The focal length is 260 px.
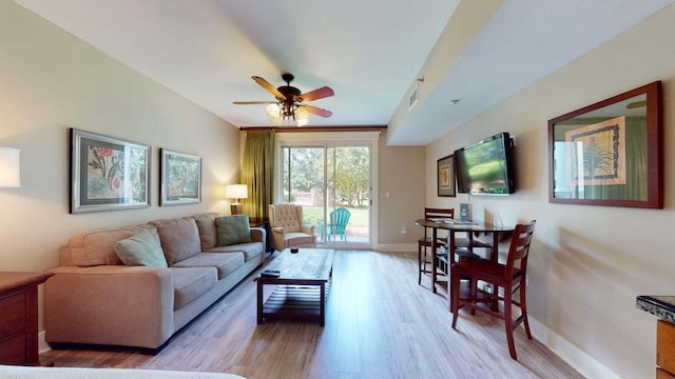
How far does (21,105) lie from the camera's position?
6.18ft

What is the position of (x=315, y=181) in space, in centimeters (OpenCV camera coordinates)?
(-45, -16, 543)

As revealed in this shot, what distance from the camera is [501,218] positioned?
2842mm

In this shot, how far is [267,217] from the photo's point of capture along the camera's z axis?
509cm

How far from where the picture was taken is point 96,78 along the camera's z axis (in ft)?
7.89

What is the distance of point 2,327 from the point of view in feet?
4.66

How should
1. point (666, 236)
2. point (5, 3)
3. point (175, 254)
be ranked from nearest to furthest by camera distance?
point (666, 236), point (5, 3), point (175, 254)

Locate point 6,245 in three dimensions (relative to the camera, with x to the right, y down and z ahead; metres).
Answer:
(-2.30, 0.39, 1.82)

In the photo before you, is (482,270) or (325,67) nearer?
(482,270)

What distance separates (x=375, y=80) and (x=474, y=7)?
60.3 inches

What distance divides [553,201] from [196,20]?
122 inches

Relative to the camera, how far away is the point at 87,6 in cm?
187

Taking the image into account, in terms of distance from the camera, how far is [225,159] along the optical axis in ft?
15.6

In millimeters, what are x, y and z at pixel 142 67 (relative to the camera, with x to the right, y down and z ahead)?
(-2068, -1294, 2785)

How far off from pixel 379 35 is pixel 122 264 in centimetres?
284

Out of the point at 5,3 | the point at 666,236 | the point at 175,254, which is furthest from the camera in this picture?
the point at 175,254

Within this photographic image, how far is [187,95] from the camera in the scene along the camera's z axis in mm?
3566

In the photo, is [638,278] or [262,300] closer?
[638,278]

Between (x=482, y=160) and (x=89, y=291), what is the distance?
3744mm

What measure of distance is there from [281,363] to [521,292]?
6.48 feet

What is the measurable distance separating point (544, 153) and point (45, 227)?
4.04 metres

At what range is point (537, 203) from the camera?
89.7 inches
